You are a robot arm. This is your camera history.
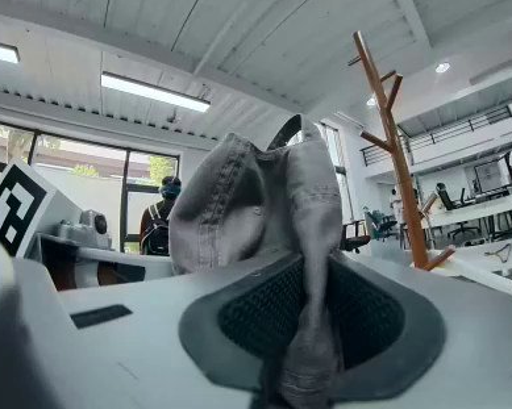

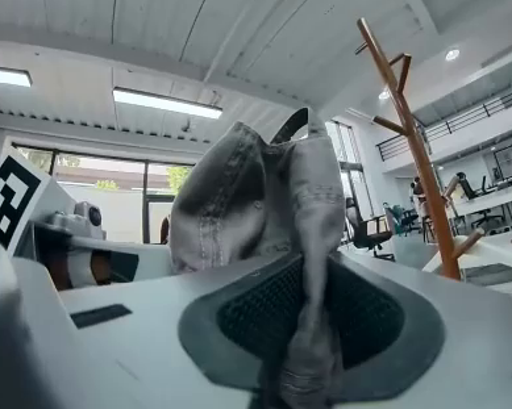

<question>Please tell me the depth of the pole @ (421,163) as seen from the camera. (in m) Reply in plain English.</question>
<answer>The image puts the pole @ (421,163) at a depth of 0.31 m.</answer>
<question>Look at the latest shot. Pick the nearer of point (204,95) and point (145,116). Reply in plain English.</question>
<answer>Depth-wise, of point (204,95) and point (145,116), the nearer is point (204,95).</answer>
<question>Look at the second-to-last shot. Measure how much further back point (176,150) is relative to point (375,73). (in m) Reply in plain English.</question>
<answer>Relative to the camera, point (176,150) is deeper than point (375,73) by 3.42 m.</answer>
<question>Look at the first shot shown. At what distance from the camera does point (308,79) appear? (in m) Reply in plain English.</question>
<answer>The distance from the camera to point (308,79) comes out to 2.09 m.</answer>
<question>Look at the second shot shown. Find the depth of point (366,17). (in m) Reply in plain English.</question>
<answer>In camera coordinates, point (366,17) has a depth of 1.11 m.</answer>
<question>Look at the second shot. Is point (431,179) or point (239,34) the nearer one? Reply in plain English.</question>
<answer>Between point (431,179) and point (239,34), the one more in the foreground is point (431,179).</answer>
